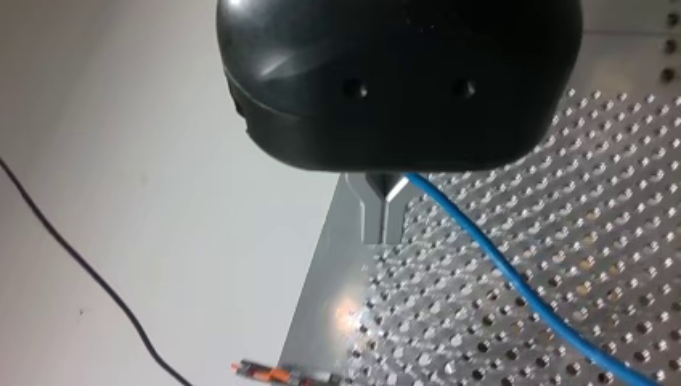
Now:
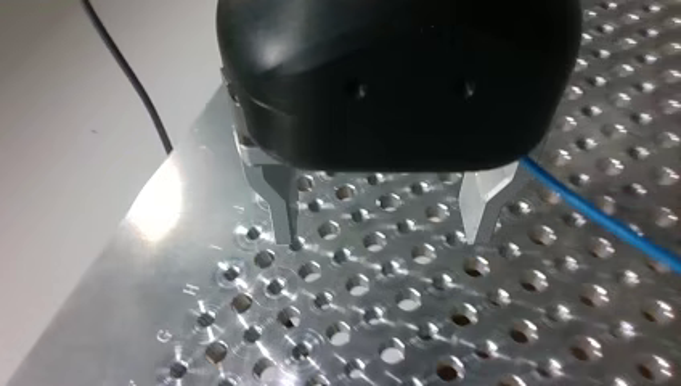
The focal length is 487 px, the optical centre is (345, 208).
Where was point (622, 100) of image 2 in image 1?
out of view
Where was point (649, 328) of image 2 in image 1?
out of view
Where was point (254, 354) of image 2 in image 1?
out of view
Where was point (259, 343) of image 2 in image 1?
out of view
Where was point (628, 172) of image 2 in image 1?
out of view
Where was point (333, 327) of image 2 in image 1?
out of view
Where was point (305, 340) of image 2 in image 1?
out of view
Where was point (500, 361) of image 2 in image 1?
out of view
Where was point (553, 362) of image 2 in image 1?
out of view
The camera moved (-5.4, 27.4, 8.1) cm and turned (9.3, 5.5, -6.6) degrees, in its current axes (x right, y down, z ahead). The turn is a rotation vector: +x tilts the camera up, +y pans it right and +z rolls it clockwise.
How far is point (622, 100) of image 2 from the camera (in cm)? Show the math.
Match in image 1: out of view, so can't triangulate
Depth ~ 22.1 cm
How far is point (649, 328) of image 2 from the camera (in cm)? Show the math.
Match in image 1: out of view, so can't triangulate
Depth ~ 16.4 cm
